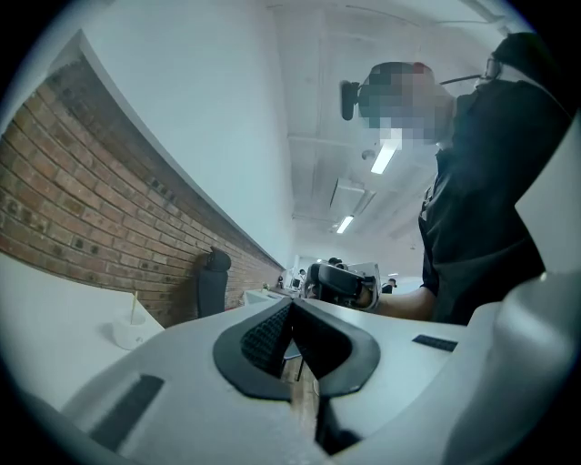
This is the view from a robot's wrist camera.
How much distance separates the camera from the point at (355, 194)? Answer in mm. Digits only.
2428
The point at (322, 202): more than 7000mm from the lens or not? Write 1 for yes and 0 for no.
0
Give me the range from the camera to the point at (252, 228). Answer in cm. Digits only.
154
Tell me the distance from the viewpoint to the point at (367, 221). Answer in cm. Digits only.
379
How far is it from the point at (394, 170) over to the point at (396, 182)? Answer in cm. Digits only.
34
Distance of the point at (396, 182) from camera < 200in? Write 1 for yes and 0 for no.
1
